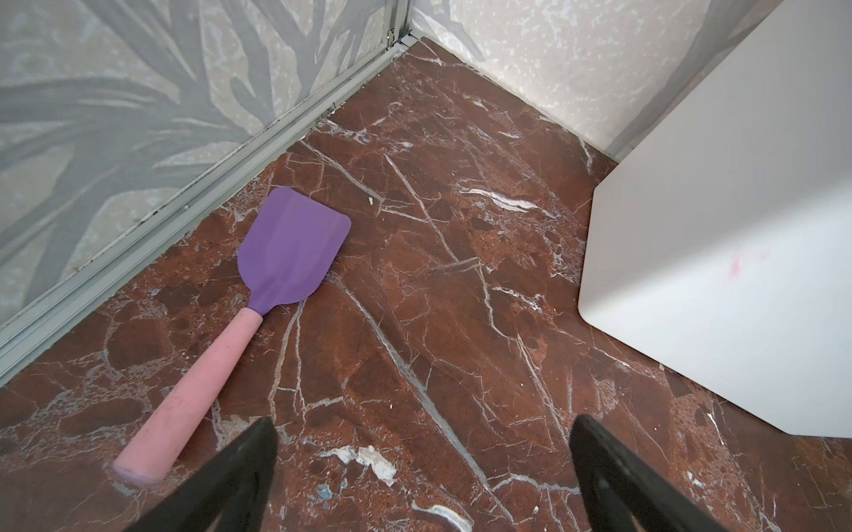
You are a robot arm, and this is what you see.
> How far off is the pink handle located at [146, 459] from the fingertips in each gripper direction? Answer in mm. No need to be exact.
150 mm to the left; 73 mm down; 41 mm forward
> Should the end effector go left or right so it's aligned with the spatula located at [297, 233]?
left
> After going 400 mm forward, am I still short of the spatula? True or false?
false
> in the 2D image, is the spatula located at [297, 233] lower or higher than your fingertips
higher
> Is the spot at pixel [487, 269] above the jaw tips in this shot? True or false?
true
